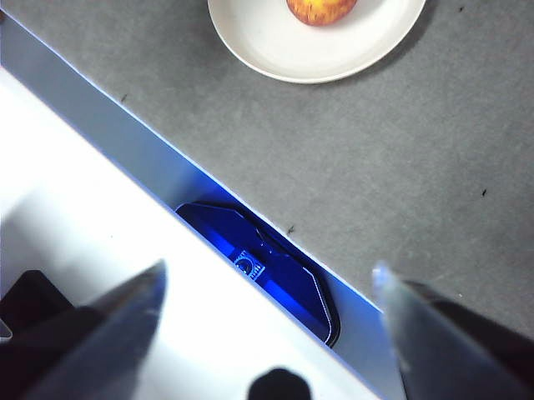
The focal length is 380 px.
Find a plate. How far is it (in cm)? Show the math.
Pixel: (260, 31)
Edges: (224, 41), (399, 41)
Size in pixels = 399 − 224 = 175 px
Actual size ≈ 15.8 cm
Distance from the camera = focal length × actual size / size in pixels = 380 × 15.8 / 175 = 34.3 cm
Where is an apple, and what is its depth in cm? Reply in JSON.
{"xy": [318, 12], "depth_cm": 31.7}
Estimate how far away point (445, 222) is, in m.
0.312
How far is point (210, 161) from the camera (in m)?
0.357
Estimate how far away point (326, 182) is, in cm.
33.6
